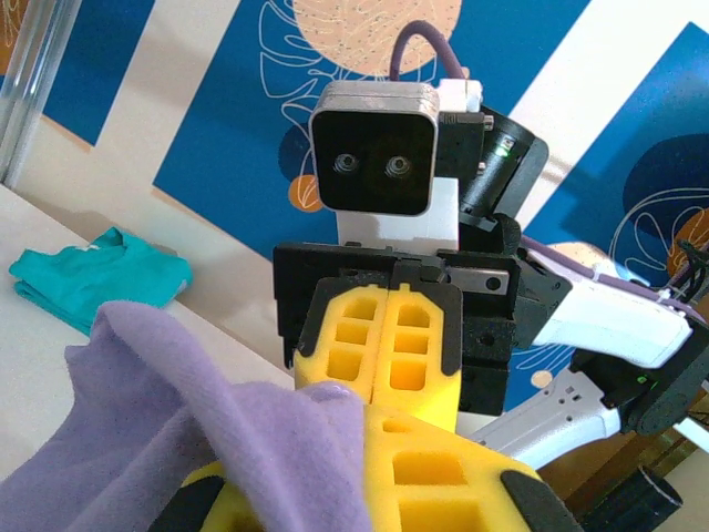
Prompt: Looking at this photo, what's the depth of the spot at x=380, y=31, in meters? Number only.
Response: 0.615

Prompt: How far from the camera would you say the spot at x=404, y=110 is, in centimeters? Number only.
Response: 13.7

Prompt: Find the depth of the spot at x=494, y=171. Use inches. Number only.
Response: 8.8

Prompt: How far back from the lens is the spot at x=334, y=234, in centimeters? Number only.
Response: 70.3

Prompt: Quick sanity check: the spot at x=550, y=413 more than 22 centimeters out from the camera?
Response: Yep.

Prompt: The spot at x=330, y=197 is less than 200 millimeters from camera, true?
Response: Yep.

